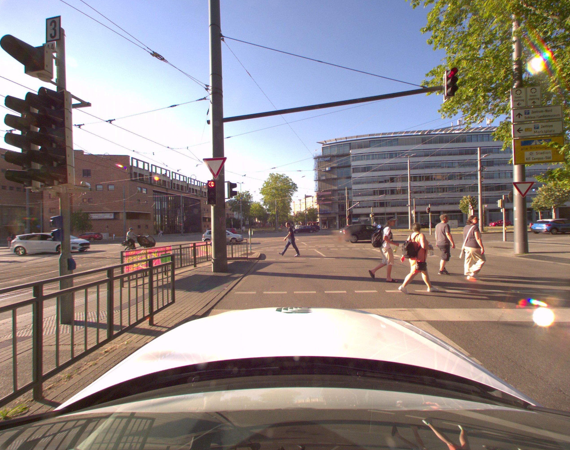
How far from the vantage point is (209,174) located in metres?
7.53

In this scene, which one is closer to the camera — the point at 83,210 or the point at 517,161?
the point at 517,161

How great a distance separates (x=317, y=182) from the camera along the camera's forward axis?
63.7 metres

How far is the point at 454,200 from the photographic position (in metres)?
56.0

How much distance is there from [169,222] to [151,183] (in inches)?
468

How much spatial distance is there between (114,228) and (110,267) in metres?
64.5

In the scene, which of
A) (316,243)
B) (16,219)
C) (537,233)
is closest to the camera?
(316,243)

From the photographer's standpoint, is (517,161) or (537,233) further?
(537,233)

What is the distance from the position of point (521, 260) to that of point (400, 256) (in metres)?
7.75

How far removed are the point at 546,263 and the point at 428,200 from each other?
187ft

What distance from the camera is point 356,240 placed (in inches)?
701

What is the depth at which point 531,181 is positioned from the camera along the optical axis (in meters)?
9.74

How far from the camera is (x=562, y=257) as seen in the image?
8480mm

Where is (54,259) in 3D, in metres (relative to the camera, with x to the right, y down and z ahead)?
(-14.34, 2.11, 13.96)

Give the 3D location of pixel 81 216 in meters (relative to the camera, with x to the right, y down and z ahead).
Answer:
(-43.79, -1.74, 47.97)

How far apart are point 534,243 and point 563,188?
4395mm

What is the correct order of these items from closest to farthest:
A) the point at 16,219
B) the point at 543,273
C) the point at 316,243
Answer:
the point at 543,273 < the point at 316,243 < the point at 16,219

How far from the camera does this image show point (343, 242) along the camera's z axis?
18709 millimetres

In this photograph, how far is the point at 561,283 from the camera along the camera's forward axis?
5266mm

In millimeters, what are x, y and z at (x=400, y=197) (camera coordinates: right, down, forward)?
(31042, -7302, 57175)

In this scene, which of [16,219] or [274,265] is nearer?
[274,265]

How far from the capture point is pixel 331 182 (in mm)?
62857

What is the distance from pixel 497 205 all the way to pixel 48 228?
8016cm
